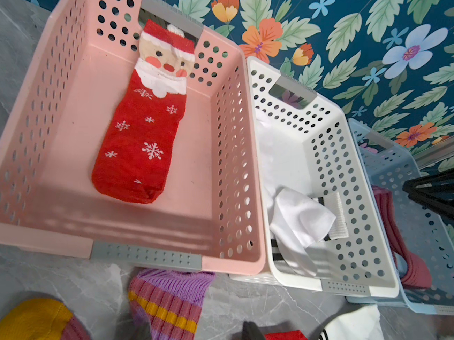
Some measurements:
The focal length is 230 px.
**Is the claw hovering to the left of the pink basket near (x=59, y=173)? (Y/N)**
N

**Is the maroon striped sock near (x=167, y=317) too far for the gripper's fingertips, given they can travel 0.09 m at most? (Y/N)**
Y

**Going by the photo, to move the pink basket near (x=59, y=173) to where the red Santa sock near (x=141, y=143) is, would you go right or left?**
right

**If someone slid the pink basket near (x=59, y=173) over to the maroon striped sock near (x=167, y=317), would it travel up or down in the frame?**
down

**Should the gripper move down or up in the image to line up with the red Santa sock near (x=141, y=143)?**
up

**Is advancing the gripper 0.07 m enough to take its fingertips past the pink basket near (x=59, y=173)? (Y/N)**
N

